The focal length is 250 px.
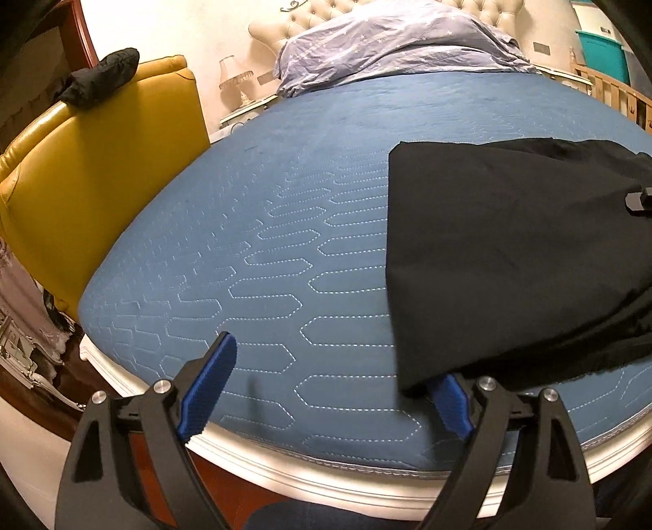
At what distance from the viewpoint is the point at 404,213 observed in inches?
6.61

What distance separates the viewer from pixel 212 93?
1.53 metres

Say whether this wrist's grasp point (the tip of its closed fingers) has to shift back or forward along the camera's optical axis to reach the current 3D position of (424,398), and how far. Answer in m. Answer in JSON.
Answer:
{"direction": "back", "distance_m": 0.030}

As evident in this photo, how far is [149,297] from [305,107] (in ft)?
2.60

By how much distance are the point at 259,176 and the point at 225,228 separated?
0.13 metres

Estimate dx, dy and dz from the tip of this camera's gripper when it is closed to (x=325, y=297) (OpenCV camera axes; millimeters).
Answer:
(1, -16, 31)

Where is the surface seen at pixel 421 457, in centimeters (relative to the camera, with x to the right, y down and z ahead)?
(4.3, 8.4, 8.1)

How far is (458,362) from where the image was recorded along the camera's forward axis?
8.3cm

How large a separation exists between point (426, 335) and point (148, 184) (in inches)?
31.72

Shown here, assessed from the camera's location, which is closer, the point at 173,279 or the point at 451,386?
the point at 451,386

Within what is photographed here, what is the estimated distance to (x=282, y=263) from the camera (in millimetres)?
200

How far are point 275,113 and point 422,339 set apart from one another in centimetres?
106.9

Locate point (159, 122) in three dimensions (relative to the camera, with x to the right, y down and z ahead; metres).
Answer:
(-0.521, -0.458, 0.562)

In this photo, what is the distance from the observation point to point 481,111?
32.4 cm

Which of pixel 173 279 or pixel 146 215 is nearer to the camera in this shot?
pixel 173 279

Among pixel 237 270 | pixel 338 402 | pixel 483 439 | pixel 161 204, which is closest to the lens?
pixel 483 439

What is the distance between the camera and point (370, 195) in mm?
224

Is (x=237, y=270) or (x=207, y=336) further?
(x=237, y=270)

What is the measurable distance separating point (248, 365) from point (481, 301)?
5.37 inches

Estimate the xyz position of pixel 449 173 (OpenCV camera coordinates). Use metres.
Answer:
(0.101, -0.076, 0.175)

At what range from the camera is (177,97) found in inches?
23.58

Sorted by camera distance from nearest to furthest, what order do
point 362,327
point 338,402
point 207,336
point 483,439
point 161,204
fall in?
point 483,439 < point 338,402 < point 362,327 < point 207,336 < point 161,204

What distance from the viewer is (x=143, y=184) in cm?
57.1

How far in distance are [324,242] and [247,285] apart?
72 millimetres

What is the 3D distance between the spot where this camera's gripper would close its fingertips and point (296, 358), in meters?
0.03

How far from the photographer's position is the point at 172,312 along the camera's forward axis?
0.21 meters

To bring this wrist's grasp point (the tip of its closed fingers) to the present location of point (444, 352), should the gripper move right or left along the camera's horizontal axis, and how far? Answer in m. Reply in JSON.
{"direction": "right", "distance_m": 0.049}
